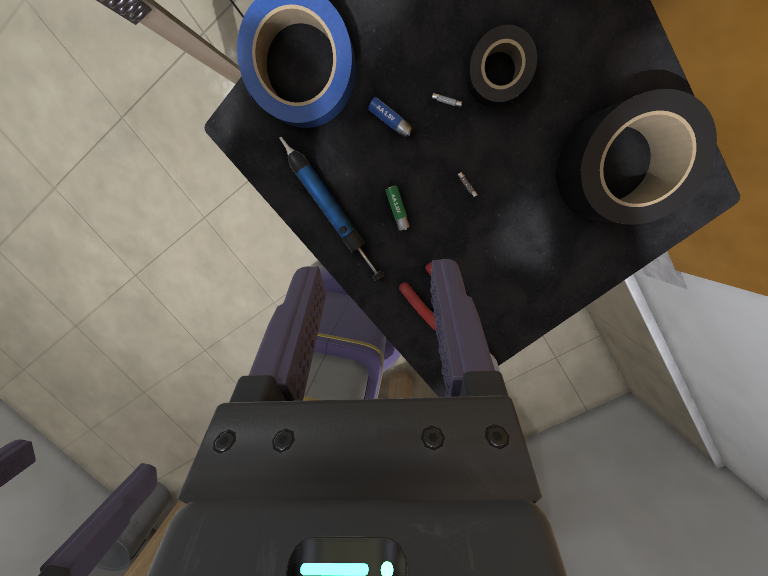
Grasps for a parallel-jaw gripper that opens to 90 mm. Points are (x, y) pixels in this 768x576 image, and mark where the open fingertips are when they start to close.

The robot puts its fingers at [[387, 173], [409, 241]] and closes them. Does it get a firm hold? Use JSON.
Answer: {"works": true}

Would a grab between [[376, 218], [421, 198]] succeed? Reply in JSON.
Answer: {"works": true}

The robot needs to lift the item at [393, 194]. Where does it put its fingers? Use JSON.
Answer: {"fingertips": [[383, 213], [412, 203]]}

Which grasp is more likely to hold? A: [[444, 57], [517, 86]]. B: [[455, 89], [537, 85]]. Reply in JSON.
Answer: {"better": "B", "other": "finger_hits_object"}

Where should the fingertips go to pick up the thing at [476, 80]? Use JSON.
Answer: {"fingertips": [[466, 41], [527, 100]]}

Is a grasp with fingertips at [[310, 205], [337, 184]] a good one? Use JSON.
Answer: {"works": true}

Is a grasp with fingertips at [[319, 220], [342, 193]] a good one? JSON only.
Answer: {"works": true}

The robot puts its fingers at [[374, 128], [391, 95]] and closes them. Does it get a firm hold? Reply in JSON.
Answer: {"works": true}

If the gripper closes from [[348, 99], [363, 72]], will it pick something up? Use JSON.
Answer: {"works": false, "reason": "misses"}

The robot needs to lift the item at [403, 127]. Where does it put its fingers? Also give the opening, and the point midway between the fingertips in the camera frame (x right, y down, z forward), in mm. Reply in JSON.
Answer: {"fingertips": [[381, 135], [401, 104]], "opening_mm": 36, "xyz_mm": [8, -179, 317]}

